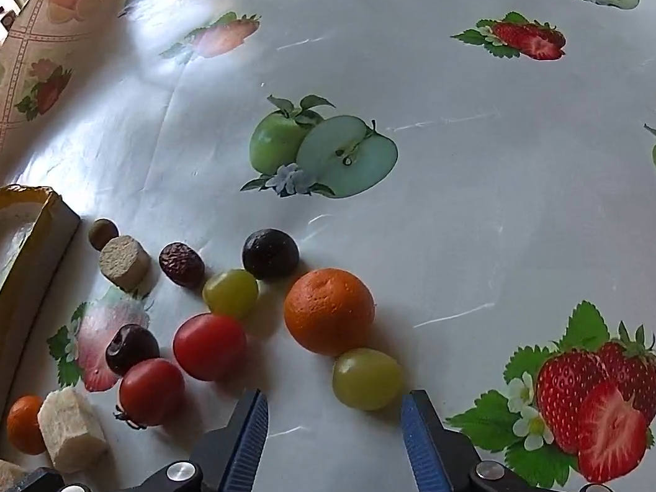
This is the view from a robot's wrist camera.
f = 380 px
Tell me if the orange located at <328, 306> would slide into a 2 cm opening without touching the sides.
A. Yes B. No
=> B
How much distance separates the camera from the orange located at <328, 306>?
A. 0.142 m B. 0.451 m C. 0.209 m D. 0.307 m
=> A
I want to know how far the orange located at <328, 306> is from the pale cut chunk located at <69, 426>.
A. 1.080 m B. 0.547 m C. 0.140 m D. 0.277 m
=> C
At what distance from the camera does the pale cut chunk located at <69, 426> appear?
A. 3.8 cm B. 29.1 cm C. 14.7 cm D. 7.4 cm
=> C
